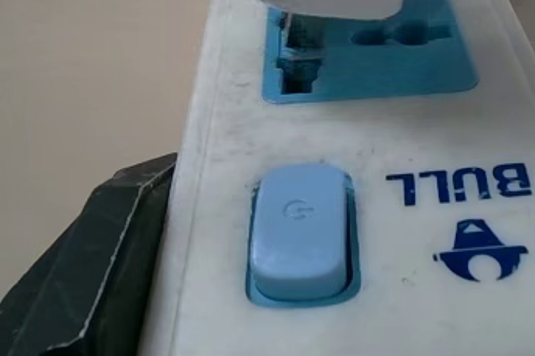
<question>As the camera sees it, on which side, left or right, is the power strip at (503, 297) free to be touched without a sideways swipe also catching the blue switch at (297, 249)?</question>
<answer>Right</answer>
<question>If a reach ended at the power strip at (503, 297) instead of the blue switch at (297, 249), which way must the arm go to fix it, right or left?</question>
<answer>Left</answer>
